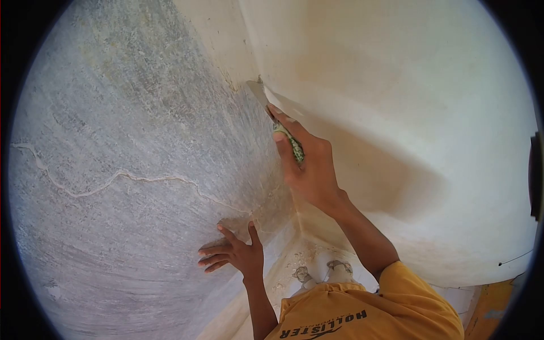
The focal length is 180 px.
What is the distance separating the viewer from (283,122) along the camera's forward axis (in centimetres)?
23.3

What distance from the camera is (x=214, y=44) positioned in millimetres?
153

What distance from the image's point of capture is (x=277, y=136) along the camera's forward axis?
0.787 feet

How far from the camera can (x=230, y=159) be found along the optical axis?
0.281 meters

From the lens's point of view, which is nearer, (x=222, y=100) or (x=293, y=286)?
(x=222, y=100)

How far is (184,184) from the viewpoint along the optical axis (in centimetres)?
21.2

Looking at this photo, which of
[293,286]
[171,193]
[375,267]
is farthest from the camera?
[293,286]

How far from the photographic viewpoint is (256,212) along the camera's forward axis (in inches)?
18.00

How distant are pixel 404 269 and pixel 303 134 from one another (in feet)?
1.009

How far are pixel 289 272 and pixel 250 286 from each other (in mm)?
1158

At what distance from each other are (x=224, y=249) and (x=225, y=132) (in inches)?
9.62

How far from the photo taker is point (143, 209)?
0.162m

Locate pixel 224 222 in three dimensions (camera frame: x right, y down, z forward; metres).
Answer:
(-0.106, 0.096, 0.340)

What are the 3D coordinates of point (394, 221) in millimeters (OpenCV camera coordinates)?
(348, 131, 415)

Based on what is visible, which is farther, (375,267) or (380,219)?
(380,219)

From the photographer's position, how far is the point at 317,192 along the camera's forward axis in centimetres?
23.5

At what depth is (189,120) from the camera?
0.598ft

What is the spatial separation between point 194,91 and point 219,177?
0.144m

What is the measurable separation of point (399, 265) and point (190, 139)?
0.417 m

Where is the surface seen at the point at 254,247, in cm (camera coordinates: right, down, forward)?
(-5.2, 17.0, 39.3)

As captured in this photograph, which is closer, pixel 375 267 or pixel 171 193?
pixel 171 193

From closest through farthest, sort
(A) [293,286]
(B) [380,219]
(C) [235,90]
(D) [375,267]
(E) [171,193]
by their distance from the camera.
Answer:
1. (E) [171,193]
2. (C) [235,90]
3. (D) [375,267]
4. (B) [380,219]
5. (A) [293,286]

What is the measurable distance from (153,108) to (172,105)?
0.023 meters
